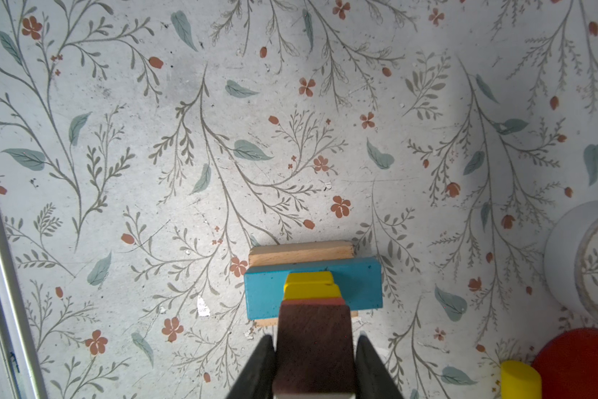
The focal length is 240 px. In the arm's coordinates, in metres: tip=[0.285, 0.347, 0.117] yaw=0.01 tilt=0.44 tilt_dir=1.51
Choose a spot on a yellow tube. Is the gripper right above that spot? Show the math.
Yellow tube: pixel (520, 396)
Spot straight below the gripper: (313, 348)
Error right in the image ~ 0.162 m
Error up in the image ~ -0.087 m
Image right, in the arm's axes = (cos(yaw), sin(yaw)) = (cos(0.01), sin(0.01)) = (1.000, 0.010)
Image up, in the arm's axes = (-sin(yaw), cos(yaw)) = (-0.010, 1.000)
Move = error right * image right + error up * image up = 0.162 * (1.000, 0.010) + (-0.087) * (-0.010, 1.000) = (0.163, -0.085) m
Goal = tip + move = (0.285, 0.347) + (0.163, -0.085) = (0.448, 0.262) m
Distance to move = sqrt(0.163**2 + (-0.085)**2) = 0.184 m
Lined up (within 0.02 m)? 0.184 >= 0.02, so no
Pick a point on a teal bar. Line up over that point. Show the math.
Teal bar: pixel (267, 295)
Spot straight below the gripper: (313, 348)
Error right in the image ~ -0.028 m
Error up in the image ~ -0.003 m
Image right, in the arm's axes = (cos(yaw), sin(yaw)) = (cos(0.01), sin(0.01)) = (1.000, 0.010)
Image up, in the arm's axes = (-sin(yaw), cos(yaw)) = (-0.010, 1.000)
Move = error right * image right + error up * image up = -0.028 * (1.000, 0.010) + (-0.003) * (-0.010, 1.000) = (-0.028, -0.003) m
Goal = tip + move = (0.285, 0.347) + (-0.028, -0.003) = (0.257, 0.344) m
Distance to move = sqrt((-0.028)**2 + (-0.003)**2) = 0.028 m
Lined up already (within 0.02 m)? 0.028 >= 0.02, so no
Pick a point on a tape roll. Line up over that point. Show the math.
Tape roll: pixel (565, 262)
Spot straight below the gripper: (313, 348)
Error right in the image ~ 0.198 m
Error up in the image ~ 0.010 m
Image right, in the arm's axes = (cos(yaw), sin(yaw)) = (cos(0.01), sin(0.01)) = (1.000, 0.010)
Image up, in the arm's axes = (-sin(yaw), cos(yaw)) = (-0.010, 1.000)
Move = error right * image right + error up * image up = 0.198 * (1.000, 0.010) + 0.010 * (-0.010, 1.000) = (0.198, 0.012) m
Goal = tip + move = (0.285, 0.347) + (0.198, 0.012) = (0.483, 0.359) m
Distance to move = sqrt(0.198**2 + 0.012**2) = 0.198 m
Lined up already (within 0.02 m)? 0.198 >= 0.02, so no
